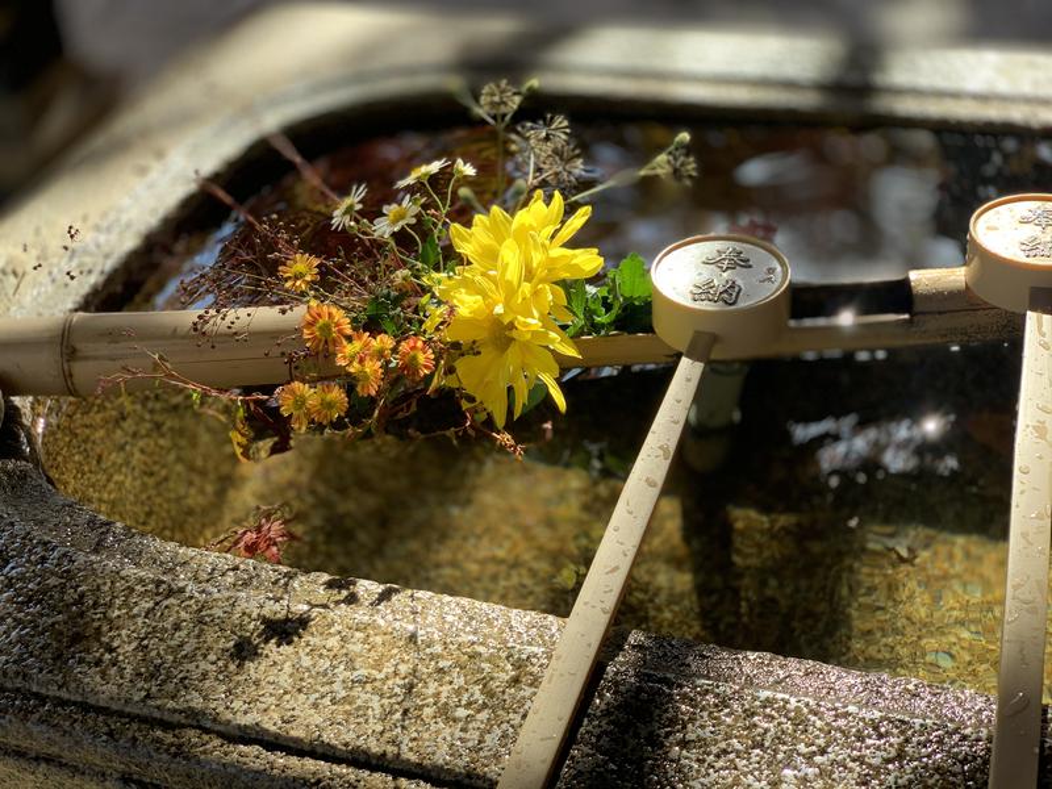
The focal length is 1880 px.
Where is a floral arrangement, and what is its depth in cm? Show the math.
Pixel: (431, 286)
Edges: (183, 384), (696, 171)
Size in pixels = √((696 - 183)² + (384 - 171)²) = 555 px
True size ≈ 31.0 cm
Distance from the camera = focal length · true size / size in pixels = 1880 · 31.0 / 555 = 105.0 cm
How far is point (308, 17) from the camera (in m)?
1.510
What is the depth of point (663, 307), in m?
1.037
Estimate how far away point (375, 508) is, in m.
1.253
